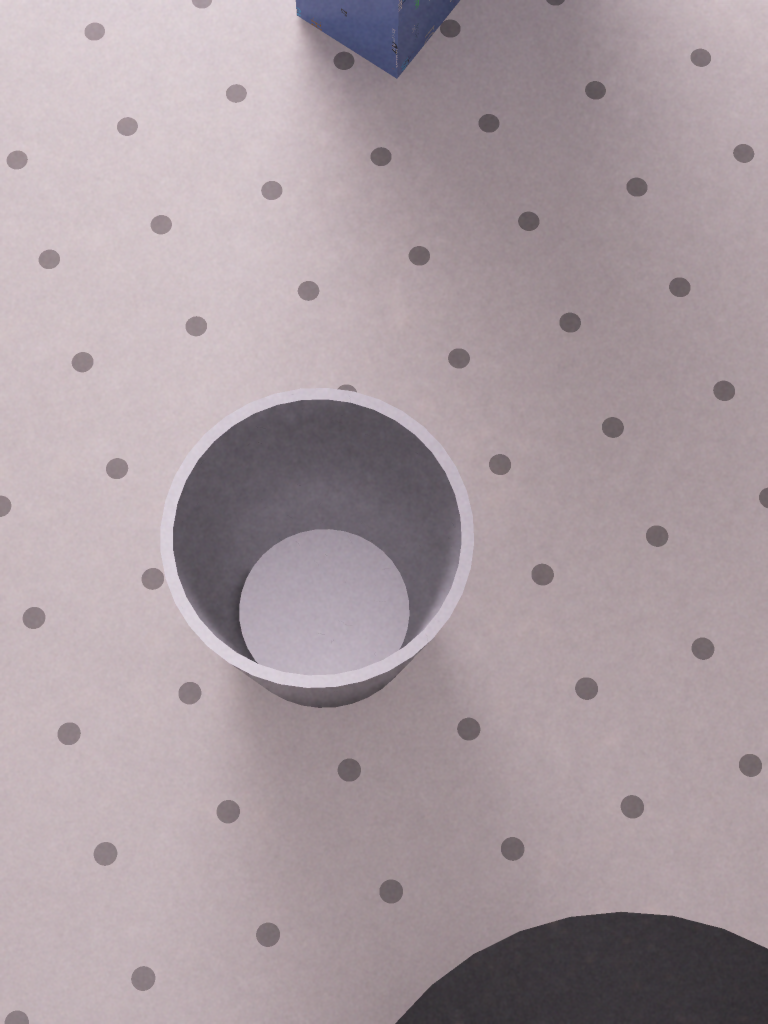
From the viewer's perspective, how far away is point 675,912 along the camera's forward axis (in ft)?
1.706

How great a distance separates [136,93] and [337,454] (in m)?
0.154

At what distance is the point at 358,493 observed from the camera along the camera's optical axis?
1.721ft

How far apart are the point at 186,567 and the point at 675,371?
166 mm

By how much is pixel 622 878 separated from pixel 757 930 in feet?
0.124

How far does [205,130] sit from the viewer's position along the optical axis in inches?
23.22

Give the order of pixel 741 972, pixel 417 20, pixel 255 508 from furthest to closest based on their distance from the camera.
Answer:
pixel 417 20 > pixel 255 508 > pixel 741 972

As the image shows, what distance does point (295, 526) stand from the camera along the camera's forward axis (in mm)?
543

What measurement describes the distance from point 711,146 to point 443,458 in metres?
0.169

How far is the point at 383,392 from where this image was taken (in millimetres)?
564

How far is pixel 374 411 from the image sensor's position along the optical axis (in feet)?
1.585

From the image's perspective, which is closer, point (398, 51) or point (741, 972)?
point (741, 972)

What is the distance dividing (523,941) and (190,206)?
0.342m

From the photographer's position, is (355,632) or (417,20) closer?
(355,632)

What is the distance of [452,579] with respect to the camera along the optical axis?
473mm

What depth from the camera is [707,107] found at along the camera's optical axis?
0.593 metres

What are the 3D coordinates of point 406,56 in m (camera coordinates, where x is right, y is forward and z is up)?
(0.007, 0.590, 0.137)

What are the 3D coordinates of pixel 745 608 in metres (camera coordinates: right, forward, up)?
(0.100, 0.545, -0.027)

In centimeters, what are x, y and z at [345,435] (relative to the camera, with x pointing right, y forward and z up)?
(-1.0, 49.8, 1.9)

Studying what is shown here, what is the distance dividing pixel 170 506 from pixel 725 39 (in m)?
0.246

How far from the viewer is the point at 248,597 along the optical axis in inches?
21.32

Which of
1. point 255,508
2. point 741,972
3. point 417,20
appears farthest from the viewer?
point 417,20
